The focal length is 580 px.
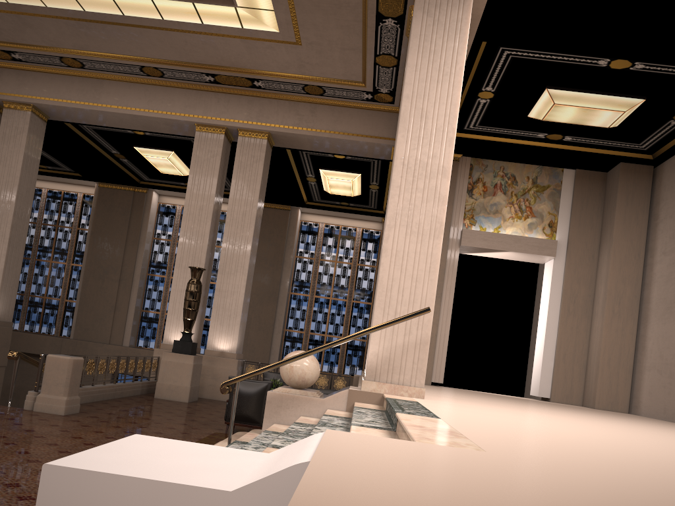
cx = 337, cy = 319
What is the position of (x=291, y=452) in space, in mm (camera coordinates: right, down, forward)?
(-192, 551, 2397)

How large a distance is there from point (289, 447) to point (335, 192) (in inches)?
620

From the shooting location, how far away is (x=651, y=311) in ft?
39.4

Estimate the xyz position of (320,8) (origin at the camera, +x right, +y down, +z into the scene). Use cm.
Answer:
(-29, -544, 1014)

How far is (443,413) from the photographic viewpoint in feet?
16.1

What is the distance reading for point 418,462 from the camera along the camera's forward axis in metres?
2.15

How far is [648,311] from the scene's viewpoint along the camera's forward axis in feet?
39.8

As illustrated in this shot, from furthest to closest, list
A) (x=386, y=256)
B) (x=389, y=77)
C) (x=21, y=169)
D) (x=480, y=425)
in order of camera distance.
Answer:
1. (x=21, y=169)
2. (x=389, y=77)
3. (x=386, y=256)
4. (x=480, y=425)

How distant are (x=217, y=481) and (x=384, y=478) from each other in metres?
0.66

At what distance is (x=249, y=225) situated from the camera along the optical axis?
13.6m

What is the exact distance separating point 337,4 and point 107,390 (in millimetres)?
7879

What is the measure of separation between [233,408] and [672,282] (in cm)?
934

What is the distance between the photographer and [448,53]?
7.06 metres

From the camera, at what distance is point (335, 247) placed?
823 inches

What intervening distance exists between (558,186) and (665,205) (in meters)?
2.30

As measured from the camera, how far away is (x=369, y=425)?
4490 mm

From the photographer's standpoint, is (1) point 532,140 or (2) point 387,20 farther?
(1) point 532,140

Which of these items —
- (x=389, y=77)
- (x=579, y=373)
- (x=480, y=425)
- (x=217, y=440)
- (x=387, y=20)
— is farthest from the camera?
(x=579, y=373)

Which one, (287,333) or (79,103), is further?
(287,333)

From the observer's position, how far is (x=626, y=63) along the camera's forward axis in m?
9.14

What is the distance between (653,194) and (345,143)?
22.7 ft

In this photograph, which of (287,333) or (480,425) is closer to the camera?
(480,425)

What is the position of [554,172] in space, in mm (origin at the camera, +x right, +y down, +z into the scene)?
(5028, -3397, 13444)
